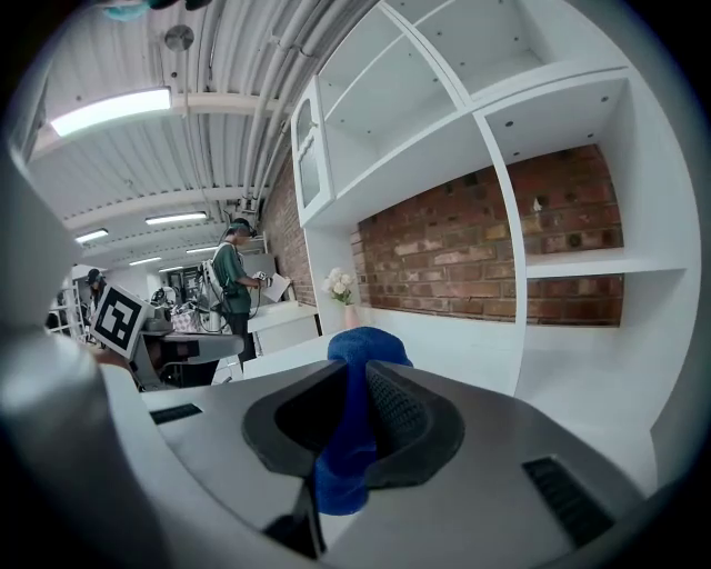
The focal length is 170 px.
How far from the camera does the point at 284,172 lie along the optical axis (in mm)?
1757

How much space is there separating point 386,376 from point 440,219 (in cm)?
59.5

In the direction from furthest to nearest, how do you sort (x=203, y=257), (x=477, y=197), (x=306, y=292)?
(x=203, y=257) > (x=306, y=292) > (x=477, y=197)

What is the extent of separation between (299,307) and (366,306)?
91.4cm

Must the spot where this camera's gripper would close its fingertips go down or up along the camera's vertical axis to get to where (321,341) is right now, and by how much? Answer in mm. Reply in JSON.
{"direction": "down", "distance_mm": 216}

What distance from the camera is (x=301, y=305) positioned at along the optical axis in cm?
173.3

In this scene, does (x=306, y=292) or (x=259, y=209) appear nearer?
(x=306, y=292)

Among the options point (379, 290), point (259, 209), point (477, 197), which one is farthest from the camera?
point (259, 209)

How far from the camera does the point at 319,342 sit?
68.7 cm

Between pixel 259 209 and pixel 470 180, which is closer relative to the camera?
pixel 470 180

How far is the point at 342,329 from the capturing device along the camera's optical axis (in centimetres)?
80.8

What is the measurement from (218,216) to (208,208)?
0.616 metres

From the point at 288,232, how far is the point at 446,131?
1971 mm

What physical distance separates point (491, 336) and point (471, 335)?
0.060 meters

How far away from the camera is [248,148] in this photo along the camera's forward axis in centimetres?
134.0

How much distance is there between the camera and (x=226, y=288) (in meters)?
1.271

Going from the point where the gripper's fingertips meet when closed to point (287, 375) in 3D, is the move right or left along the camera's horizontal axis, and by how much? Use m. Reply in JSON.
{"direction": "left", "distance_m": 0.030}

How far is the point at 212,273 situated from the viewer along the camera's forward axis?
1195 millimetres

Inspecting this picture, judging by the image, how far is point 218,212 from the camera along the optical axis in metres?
3.056

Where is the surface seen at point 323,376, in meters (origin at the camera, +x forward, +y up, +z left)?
(0.084, -0.053, 0.018)

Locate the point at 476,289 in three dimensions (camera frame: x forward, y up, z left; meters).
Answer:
(0.489, -0.033, -0.388)

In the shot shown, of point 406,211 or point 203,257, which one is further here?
point 203,257

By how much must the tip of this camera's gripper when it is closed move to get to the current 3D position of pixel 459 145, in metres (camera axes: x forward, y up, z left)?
(0.149, 0.323, -0.211)

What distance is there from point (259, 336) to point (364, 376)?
1.258m

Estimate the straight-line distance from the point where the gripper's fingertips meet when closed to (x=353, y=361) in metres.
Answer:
0.005

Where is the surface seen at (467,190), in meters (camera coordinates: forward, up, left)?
(0.448, 0.284, -0.349)

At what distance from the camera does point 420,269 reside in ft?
2.129
